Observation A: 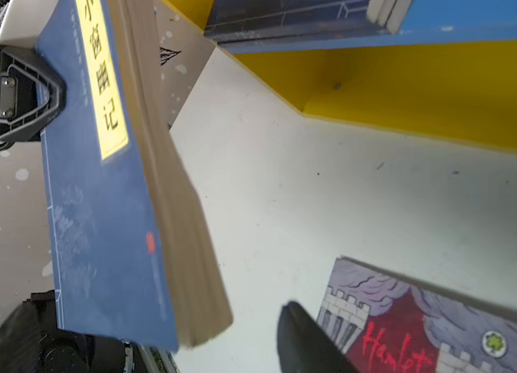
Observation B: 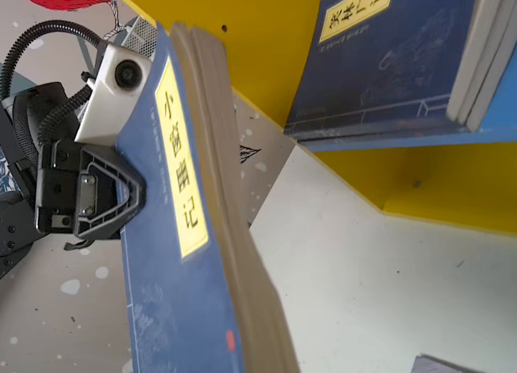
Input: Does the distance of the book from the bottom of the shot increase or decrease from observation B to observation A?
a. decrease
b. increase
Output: b.
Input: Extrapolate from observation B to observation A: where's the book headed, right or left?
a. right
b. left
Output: b.
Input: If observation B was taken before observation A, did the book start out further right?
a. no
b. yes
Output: b.
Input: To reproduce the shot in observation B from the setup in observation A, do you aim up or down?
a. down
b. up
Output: b.
